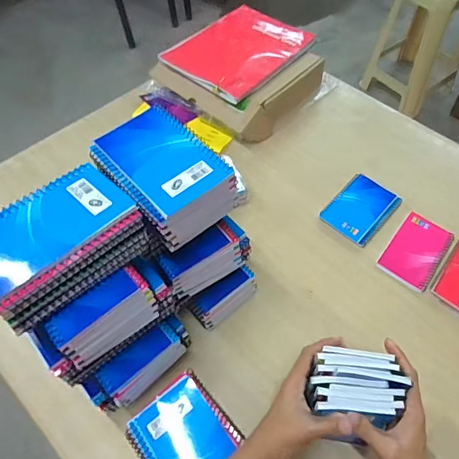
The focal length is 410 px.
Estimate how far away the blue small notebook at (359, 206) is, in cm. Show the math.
Edge pixels: (379, 184), (339, 233)
True size: about 11.1 cm
Size in pixels = sqrt((379 - 339)^2 + (233 - 184)^2) = 63 px
Distance from the camera = focal length * true size / size in pixels = 410 * 11.1 / 63 = 72.2 cm
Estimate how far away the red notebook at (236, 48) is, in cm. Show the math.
Edge pixels: (158, 59), (315, 36)
True size: about 34.0 cm
Size in pixels = sqrt((315 - 158)^2 + (59 - 36)^2) = 159 px
Distance from the camera = focal length * true size / size in pixels = 410 * 34.0 / 159 = 87.7 cm
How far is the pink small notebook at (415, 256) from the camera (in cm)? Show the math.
Edge pixels: (431, 222), (399, 280)
True size: about 11.0 cm
Size in pixels = sqrt((431 - 399)^2 + (280 - 222)^2) = 66 px
Distance from the camera = focal length * true size / size in pixels = 410 * 11.0 / 66 = 68.3 cm
